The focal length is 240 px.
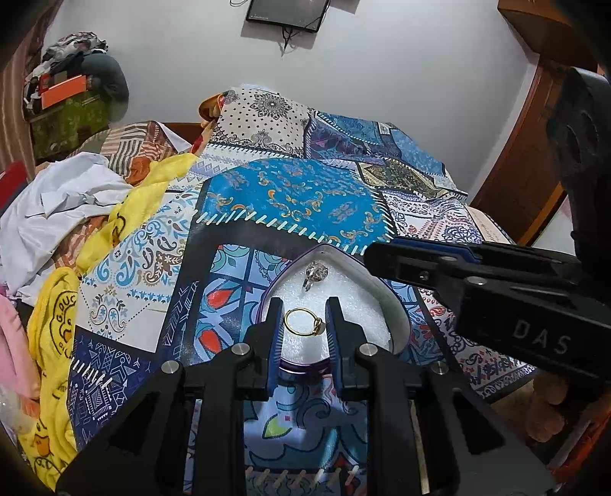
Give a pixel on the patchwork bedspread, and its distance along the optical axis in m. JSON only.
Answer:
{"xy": [290, 198], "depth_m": 0.251}

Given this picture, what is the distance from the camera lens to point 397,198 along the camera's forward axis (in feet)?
1.09

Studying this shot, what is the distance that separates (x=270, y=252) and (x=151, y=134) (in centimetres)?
82.5

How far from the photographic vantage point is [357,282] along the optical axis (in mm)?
168

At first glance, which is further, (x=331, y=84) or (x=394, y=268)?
(x=331, y=84)

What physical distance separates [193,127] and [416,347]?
897 millimetres

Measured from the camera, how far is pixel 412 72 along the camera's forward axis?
3.640 feet

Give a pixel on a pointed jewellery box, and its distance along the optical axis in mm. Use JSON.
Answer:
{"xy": [386, 305], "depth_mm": 153}

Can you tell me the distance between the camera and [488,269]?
7.2 centimetres

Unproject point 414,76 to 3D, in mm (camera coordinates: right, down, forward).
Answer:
(722, -1128, 1133)

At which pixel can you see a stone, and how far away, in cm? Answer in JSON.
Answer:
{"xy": [315, 273], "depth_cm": 16.2}

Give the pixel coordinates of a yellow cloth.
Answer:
(54, 324)

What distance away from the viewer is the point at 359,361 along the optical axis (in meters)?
0.07

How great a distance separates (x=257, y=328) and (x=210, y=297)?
0.08 metres

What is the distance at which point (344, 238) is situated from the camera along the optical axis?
0.25m

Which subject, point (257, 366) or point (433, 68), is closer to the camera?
point (257, 366)

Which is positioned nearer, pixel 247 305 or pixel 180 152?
pixel 247 305

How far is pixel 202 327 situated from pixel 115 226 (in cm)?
23.5

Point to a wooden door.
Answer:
(527, 160)

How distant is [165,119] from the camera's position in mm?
1138

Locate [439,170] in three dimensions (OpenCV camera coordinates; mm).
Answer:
(470, -267, 704)

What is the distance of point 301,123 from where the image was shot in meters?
0.55

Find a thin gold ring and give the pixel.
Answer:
(304, 322)
